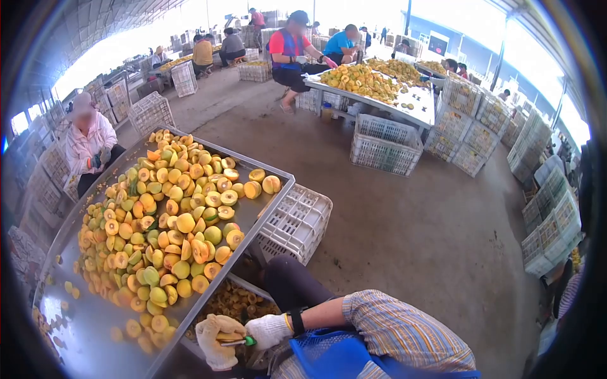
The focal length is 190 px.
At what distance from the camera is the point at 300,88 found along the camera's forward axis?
1.793 m

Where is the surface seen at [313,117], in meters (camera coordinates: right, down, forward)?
(0.164, -0.721, 1.897)

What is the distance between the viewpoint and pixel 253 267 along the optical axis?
95.1cm

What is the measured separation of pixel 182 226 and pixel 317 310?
18.92 inches

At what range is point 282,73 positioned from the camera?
5.751ft

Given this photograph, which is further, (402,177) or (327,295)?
(402,177)

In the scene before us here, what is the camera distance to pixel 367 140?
125.4 cm

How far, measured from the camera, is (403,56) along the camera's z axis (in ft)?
11.145

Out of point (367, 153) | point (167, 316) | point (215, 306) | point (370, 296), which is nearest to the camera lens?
point (370, 296)

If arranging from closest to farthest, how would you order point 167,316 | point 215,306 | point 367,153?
1. point 167,316
2. point 215,306
3. point 367,153

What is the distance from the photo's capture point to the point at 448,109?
121.8 cm

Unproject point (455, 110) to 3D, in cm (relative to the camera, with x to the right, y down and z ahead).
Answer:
(136.4, -66.3, 115.3)

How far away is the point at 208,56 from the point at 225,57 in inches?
28.45

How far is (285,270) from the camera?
48.7 centimetres

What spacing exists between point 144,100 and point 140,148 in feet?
2.183

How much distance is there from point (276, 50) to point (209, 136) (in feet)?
3.540

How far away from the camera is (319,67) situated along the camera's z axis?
1.853 meters

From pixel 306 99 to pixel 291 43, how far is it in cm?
67.1

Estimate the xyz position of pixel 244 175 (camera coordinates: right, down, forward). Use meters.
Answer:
(-0.221, -0.053, 0.780)

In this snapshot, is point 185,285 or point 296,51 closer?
point 185,285

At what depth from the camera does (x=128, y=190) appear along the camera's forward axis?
0.590 meters

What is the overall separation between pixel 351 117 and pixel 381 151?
0.848 m
